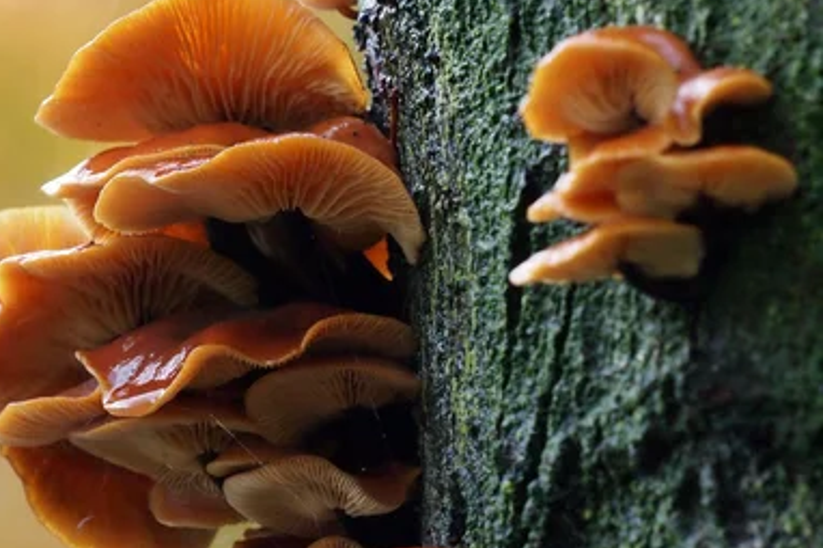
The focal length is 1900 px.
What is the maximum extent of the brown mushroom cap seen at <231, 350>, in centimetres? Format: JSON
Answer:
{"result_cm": 5.0}
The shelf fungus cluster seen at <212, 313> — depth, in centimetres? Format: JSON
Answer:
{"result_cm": 32.4}
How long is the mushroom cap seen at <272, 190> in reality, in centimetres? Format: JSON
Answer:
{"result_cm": 4.9}
